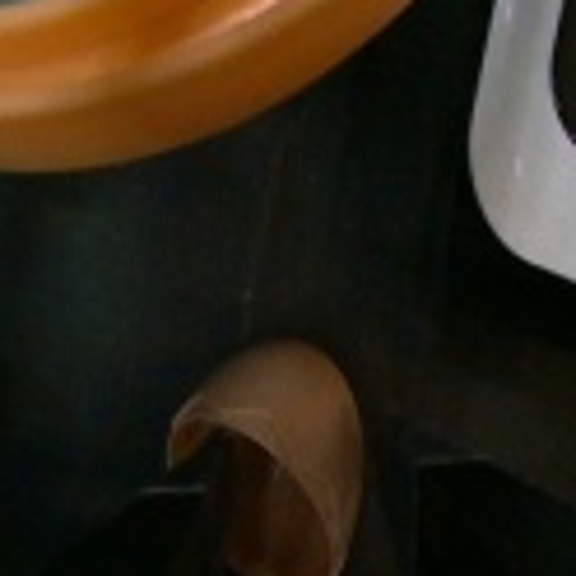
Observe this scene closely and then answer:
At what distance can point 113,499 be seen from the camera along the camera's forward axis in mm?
160

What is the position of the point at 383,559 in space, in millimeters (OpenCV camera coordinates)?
(21, 46, 162)

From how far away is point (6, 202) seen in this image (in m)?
0.160

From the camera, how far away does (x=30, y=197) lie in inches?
6.30

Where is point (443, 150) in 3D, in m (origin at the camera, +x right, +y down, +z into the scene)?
(0.035, -0.023, 0.164)

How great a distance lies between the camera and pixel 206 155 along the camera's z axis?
0.162 m

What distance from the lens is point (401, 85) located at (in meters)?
0.164

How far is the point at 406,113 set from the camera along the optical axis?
0.538 ft

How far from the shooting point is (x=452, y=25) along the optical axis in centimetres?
16.5

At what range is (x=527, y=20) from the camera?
0.153 meters

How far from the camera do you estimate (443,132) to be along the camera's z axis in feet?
0.539
